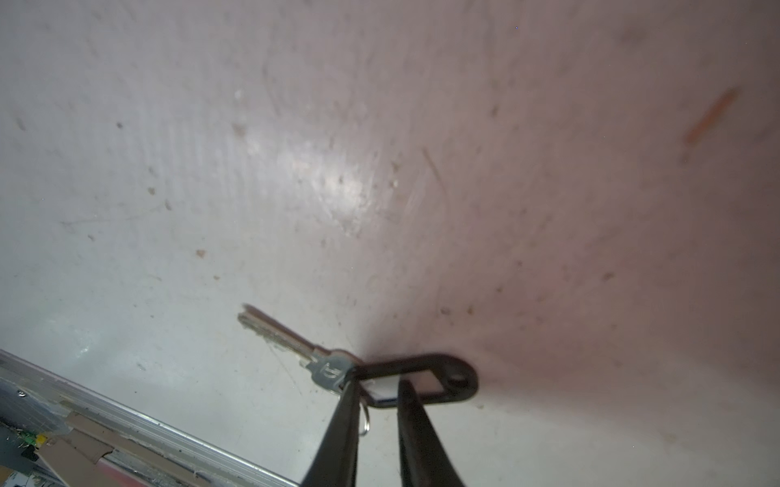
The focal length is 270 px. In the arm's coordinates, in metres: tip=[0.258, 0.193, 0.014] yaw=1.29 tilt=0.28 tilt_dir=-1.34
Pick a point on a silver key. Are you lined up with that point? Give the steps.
Silver key: pixel (329, 364)
Spot straight below the gripper: (381, 385)
Error right in the picture ~ -0.021 m
Error up in the picture ~ 0.003 m
Picture right, in the arm's axes = (cos(yaw), sin(yaw)) = (cos(1.29), sin(1.29)) = (0.277, 0.961)
Picture up, in the arm's axes = (-sin(yaw), cos(yaw)) = (-0.961, 0.277)
Move = error right * picture right + error up * picture up = -0.021 * (0.277, 0.961) + 0.003 * (-0.961, 0.277) = (-0.009, -0.019) m
New position = tip + move = (0.258, 0.193) + (-0.009, -0.019) = (0.249, 0.174) m
Distance to move = sqrt((-0.009)**2 + (-0.019)**2) = 0.021 m
Lined up (within 0.02 m)? 0.021 >= 0.02, so no
